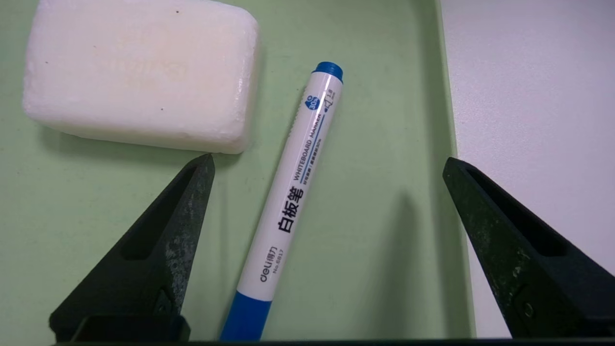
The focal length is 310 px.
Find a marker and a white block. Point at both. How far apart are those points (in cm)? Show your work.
Marker: at (267, 255), depth ~ 12.1 cm
White block: at (140, 78), depth ~ 11.6 cm
Gap in the image plane ~ 8.3 cm
Depth gap = 12.1 - 11.6 = 0.5 cm
Straight-line distance = sqrt(gap in the image plane**2 + depth gap**2) = sqrt(8.3**2 + 0.5**2) = 8.3 cm
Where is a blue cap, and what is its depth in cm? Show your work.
Position in the image: (327, 67)
Edges: (317, 65), (342, 74)
Span in pixels = sqrt((342 - 317)**2 + (74 - 65)**2) = 27 px
True span ~ 1.2 cm
Depth = focal length * true span / span in pixels = 310 * 1.2 / 27 = 13.8 cm
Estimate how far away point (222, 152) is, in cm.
13.2
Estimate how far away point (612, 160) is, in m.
0.160
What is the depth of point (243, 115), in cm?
12.1
